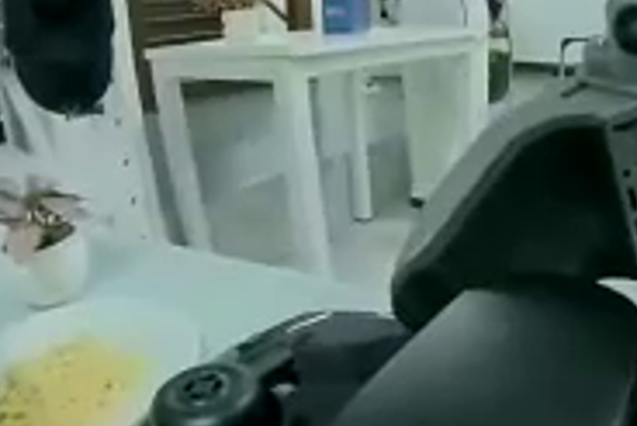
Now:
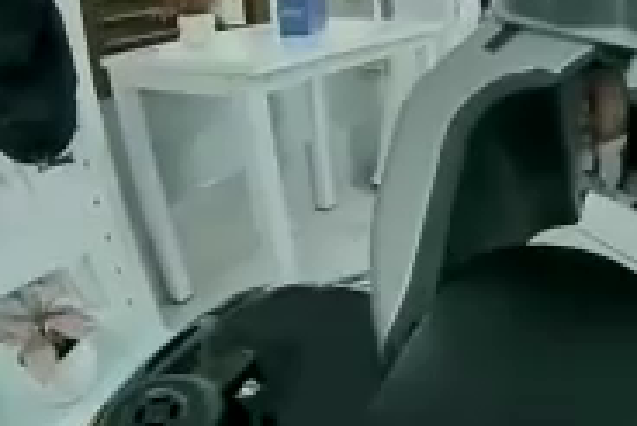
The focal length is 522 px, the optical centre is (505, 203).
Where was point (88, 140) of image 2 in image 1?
[122, 100]
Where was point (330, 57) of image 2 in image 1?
[369, 49]
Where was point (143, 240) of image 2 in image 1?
[176, 237]
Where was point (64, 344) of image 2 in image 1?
[55, 232]
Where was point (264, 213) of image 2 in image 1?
[300, 202]
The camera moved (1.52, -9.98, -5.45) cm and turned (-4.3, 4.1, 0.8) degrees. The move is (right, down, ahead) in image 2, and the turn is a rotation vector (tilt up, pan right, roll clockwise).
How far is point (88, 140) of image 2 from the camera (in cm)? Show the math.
Same point in image 1: (122, 100)
Lens distortion: too large to triangulate
Depth by eye ≈ 65.1 cm
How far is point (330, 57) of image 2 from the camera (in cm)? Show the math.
Same point in image 1: (369, 49)
Lens distortion: too large to triangulate
Depth by eye ≈ 116.8 cm
